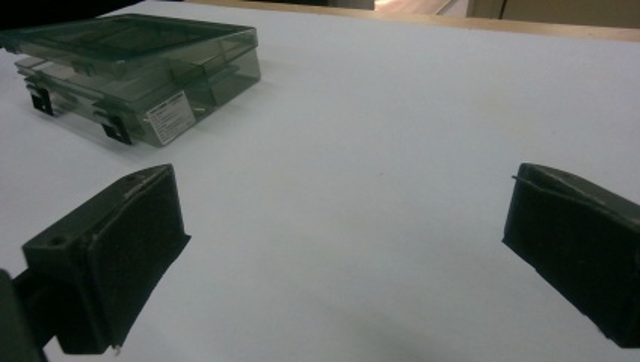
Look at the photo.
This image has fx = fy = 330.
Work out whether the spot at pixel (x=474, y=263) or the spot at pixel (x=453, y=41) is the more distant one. the spot at pixel (x=453, y=41)
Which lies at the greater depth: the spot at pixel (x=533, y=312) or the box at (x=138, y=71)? the box at (x=138, y=71)
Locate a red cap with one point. There isn't a red cap in this view.
